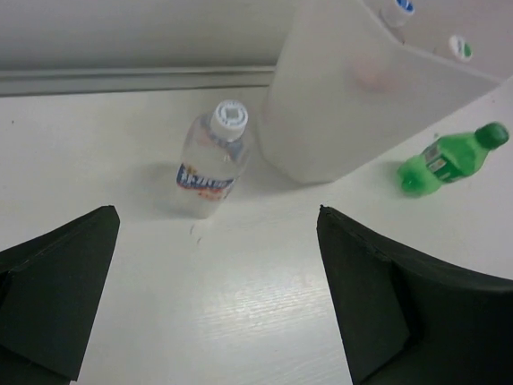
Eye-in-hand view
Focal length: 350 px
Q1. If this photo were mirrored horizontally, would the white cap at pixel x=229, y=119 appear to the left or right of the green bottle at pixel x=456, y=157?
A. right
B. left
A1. A

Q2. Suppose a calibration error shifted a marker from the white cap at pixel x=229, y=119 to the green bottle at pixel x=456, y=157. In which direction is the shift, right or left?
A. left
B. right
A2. B

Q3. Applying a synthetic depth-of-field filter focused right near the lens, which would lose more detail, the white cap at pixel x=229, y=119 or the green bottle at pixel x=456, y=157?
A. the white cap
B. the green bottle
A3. B

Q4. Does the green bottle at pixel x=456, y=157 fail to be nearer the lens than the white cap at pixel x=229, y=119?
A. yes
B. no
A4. A

